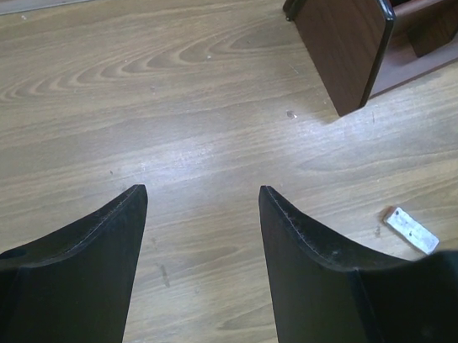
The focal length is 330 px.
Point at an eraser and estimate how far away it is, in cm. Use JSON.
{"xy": [410, 230], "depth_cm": 33.3}
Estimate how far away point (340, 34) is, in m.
0.29
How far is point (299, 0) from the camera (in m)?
0.33
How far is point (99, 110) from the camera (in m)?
0.35
